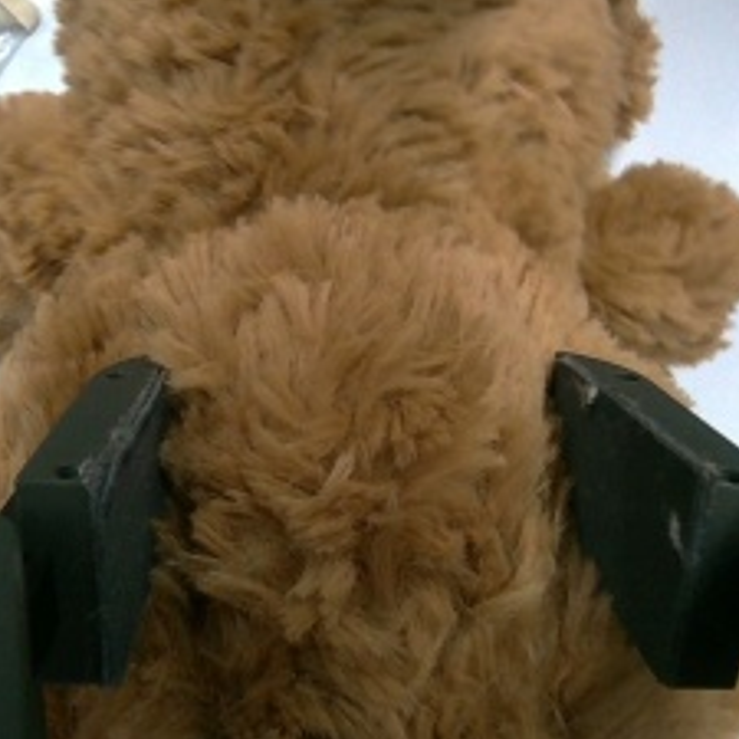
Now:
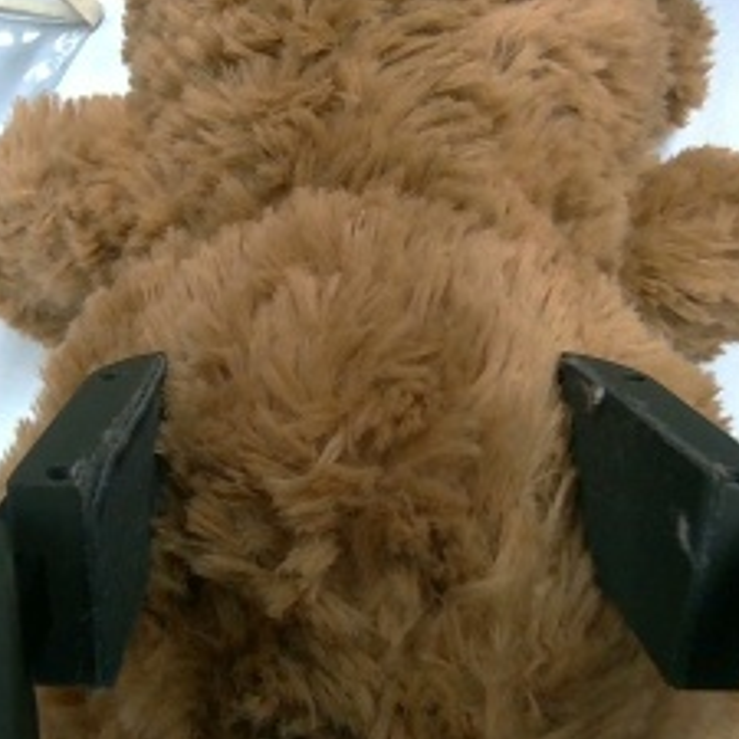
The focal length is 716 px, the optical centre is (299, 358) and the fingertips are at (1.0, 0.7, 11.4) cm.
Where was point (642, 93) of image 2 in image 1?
[601, 113]
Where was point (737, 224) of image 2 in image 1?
[679, 242]
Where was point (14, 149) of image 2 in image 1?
out of view
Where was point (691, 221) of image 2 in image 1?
[630, 237]
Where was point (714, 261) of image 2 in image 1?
[649, 276]
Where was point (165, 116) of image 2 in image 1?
[109, 121]
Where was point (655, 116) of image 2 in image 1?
[608, 133]
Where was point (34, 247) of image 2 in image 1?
out of view
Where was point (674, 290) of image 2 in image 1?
[606, 305]
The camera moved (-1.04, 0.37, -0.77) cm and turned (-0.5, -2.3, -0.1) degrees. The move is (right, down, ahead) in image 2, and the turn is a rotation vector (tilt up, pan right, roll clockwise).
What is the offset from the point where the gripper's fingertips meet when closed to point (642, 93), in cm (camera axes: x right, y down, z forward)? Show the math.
In image 1: (601, 113)
Lens distortion: small
Corrected for the turn = (601, 113) rotated by (0.5, 2.3, 0.1) degrees = (637, 102)
Parallax in y = 102 - 93 = 9 px, too small to triangulate
Estimated depth ~ 14.4 cm
Right of the camera = (x - centre x) * depth / focal length = (642 - 299) * 14.4 / 716 = 6.9 cm
Down from the camera = (y - centre y) * depth / focal length = (93 - 358) * 14.4 / 716 = -5.3 cm
Offset = (right, down, depth) - fingertips = (6.9, -5.3, 14.4) - (1.0, 0.7, 11.4) = (5.9, -6.0, 3.0) cm
Between the fingers? no
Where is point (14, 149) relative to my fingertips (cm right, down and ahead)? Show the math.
In image 1: out of view, so can't triangulate
Estimated depth ~ 17.3 cm
Right of the camera = (x - centre x) * depth / focal length = (14 - 299) * 17.3 / 716 = -6.9 cm
Down from the camera = (y - centre y) * depth / focal length = (149 - 358) * 17.3 / 716 = -5.0 cm
Offset = (right, down, depth) - fingertips = (-6.9, -5.0, 17.3) - (1.0, 0.7, 11.4) = (-7.9, -5.7, 5.9) cm
Between the fingers? no
